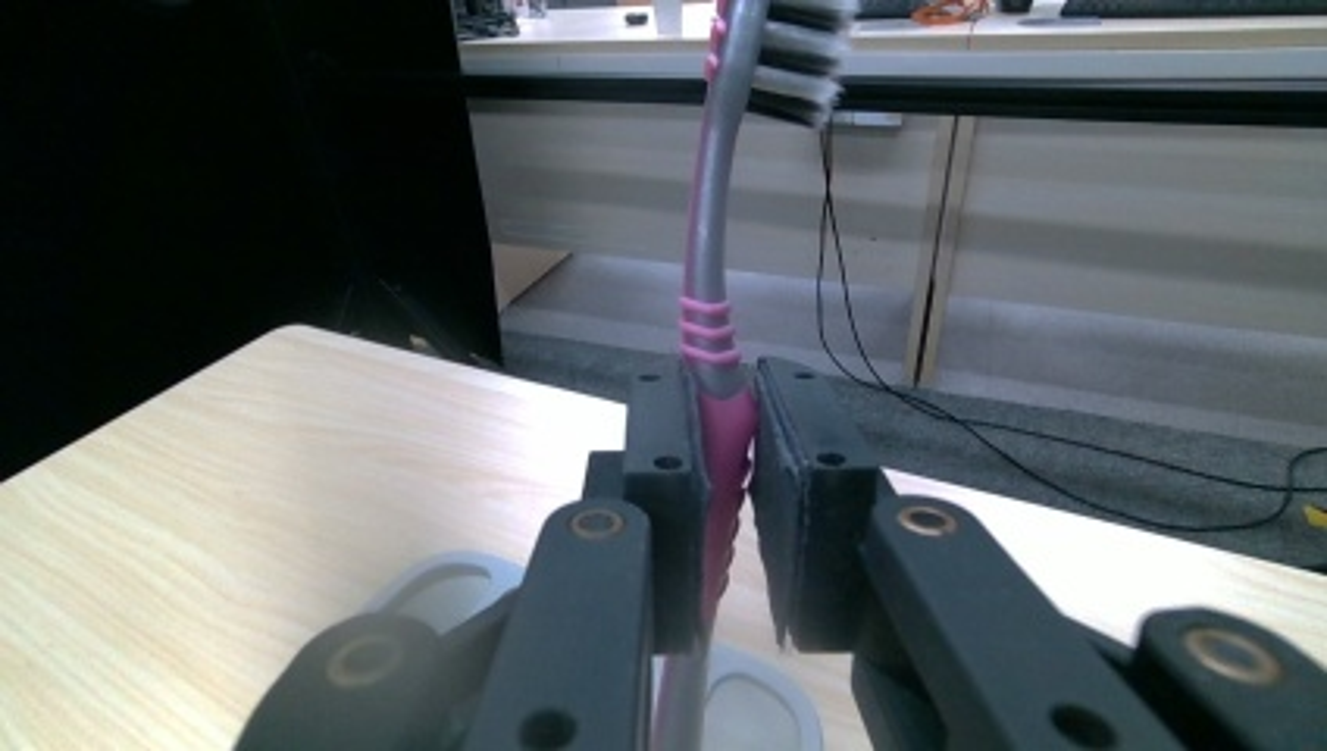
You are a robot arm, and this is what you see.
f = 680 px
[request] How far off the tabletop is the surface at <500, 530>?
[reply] 0.00 m
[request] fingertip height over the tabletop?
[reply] 0.23 m
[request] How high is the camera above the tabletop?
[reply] 0.31 m
